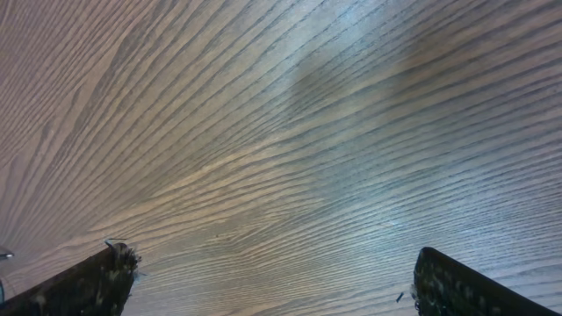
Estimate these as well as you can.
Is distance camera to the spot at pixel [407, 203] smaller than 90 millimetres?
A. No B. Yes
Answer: A
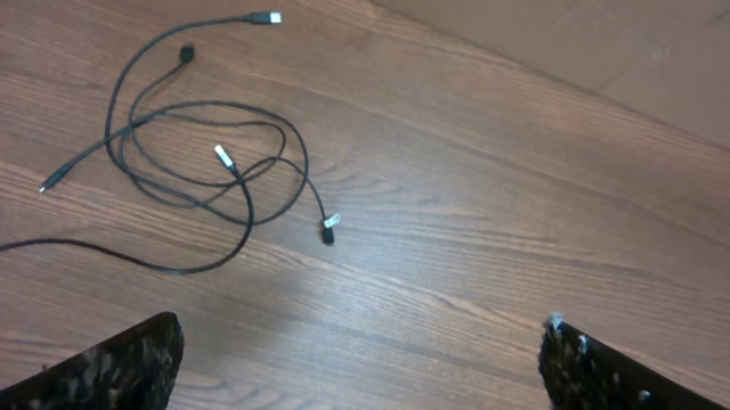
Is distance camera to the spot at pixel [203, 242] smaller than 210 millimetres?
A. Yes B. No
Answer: B
